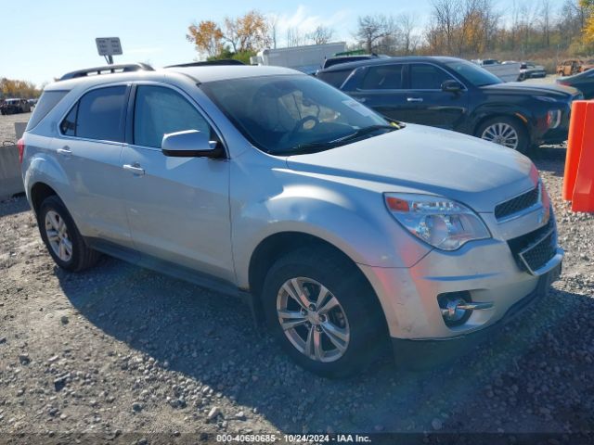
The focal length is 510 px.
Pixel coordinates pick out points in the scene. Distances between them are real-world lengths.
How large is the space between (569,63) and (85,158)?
36.9 metres

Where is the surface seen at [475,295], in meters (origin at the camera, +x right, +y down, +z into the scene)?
(0.91, 0.37, 2.60)

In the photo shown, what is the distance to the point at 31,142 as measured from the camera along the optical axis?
491 cm

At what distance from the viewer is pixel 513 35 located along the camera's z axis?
56.4 m

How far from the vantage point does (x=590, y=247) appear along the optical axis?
178 inches

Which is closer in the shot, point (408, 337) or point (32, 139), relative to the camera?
point (408, 337)

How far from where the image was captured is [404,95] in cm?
872

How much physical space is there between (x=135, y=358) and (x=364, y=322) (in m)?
1.73

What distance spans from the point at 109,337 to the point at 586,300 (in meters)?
3.49

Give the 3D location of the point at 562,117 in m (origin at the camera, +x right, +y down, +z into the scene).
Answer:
(3.98, -1.58, 7.64)

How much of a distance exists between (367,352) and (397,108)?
6.65m

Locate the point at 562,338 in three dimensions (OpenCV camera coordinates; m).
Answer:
(1.68, 0.73, 3.21)

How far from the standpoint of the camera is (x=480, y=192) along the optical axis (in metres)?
2.71

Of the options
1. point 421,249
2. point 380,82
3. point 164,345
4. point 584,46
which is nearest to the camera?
point 421,249

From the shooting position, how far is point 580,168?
529 cm

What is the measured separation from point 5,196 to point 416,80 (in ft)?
23.8

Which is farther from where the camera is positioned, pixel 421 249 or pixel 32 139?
pixel 32 139

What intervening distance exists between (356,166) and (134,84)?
2.10 metres

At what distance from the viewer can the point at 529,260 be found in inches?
109

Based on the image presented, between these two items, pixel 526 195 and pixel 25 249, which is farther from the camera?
pixel 25 249

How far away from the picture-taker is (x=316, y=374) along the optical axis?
304 centimetres

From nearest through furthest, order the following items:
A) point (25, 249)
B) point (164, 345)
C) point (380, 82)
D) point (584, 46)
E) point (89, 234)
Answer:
1. point (164, 345)
2. point (89, 234)
3. point (25, 249)
4. point (380, 82)
5. point (584, 46)

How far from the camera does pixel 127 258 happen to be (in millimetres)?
4234
